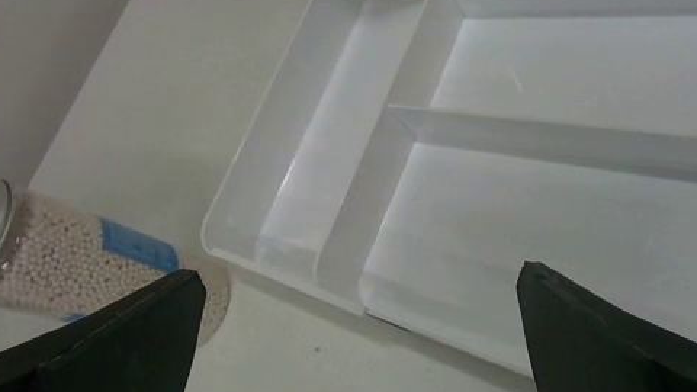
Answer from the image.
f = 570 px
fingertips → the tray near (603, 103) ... 6.9 in
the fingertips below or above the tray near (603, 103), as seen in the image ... below
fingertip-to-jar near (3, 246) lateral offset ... left by 6.5 in
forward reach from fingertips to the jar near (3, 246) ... 2.8 in
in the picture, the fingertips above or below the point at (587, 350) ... above
